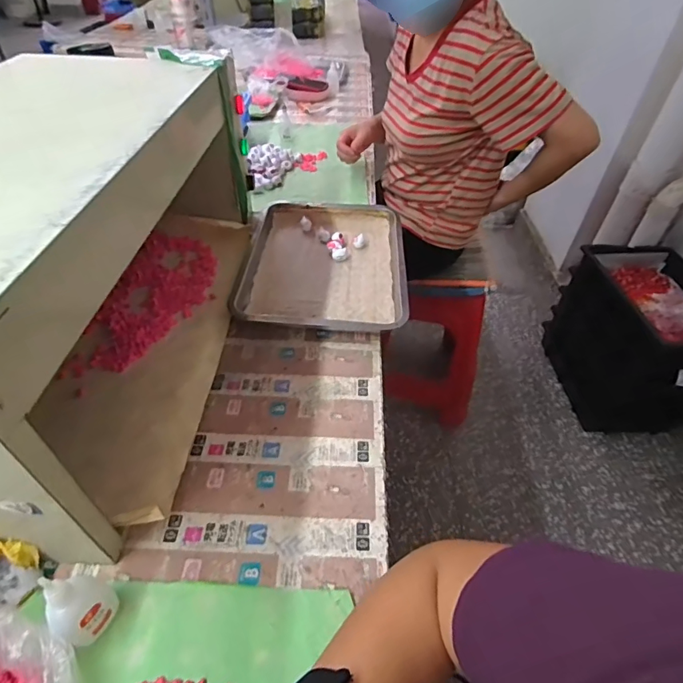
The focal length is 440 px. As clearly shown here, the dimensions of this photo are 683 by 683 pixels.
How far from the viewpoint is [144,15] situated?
2145 mm

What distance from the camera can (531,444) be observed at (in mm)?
1277

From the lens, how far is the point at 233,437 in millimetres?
517

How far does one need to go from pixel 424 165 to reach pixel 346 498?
691mm

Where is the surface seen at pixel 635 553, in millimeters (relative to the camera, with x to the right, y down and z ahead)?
(704, 508, 1053)

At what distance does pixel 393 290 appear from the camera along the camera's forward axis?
695mm

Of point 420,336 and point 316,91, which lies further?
point 420,336

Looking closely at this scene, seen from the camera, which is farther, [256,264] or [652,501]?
[652,501]

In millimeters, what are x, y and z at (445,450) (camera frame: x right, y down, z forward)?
(306, 321, 1296)

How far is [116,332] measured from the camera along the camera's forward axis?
611 mm

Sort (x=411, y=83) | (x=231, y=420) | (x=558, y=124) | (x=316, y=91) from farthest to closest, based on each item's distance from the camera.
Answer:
1. (x=316, y=91)
2. (x=411, y=83)
3. (x=558, y=124)
4. (x=231, y=420)

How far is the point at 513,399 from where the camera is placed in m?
1.40

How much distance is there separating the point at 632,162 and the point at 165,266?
1.33 metres

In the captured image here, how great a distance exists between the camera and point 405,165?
942 millimetres

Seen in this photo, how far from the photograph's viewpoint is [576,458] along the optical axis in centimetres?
123.5

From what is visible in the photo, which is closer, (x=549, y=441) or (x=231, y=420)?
(x=231, y=420)

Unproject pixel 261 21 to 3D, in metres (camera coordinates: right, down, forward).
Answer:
(-0.381, -1.529, 2.099)

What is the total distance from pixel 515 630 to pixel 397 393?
44.52 inches

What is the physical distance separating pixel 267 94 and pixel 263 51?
14.99 inches

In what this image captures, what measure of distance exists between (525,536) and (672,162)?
1.08 metres

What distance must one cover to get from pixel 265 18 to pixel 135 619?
2515 millimetres

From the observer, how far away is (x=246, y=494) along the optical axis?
46.7 centimetres

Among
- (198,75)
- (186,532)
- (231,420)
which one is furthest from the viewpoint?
(198,75)
